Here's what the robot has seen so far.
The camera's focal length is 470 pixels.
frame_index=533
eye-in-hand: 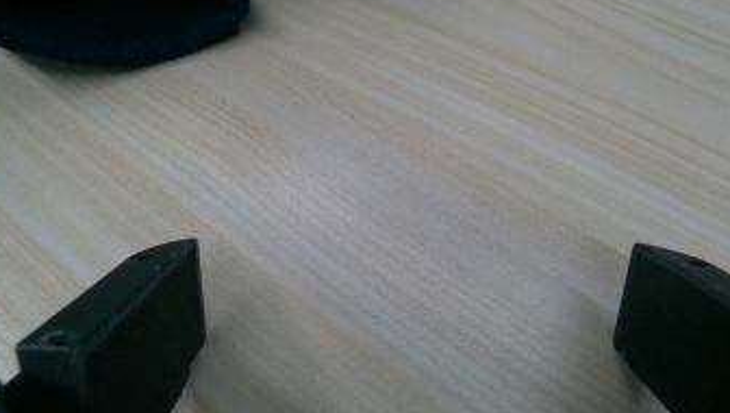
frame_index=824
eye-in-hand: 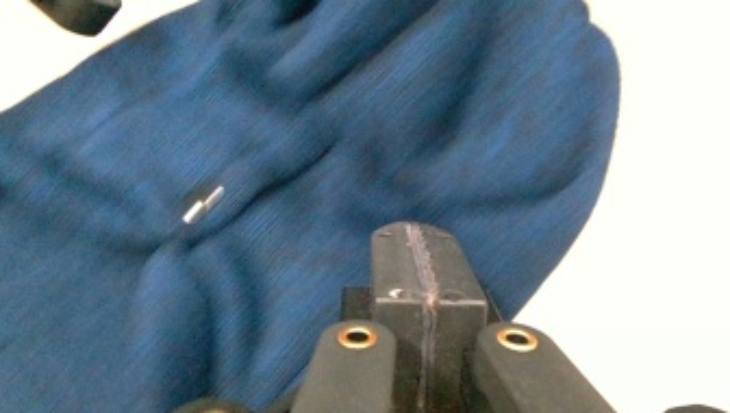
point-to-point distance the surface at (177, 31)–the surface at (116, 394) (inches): 6
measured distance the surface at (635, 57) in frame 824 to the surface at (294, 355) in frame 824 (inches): 8
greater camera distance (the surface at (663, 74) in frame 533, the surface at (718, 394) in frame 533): surface at (663, 74) in frame 533
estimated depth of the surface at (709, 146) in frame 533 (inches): 5
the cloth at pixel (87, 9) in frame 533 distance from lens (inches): 6
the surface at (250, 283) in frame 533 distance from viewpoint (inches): 4
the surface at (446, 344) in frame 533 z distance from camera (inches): 4
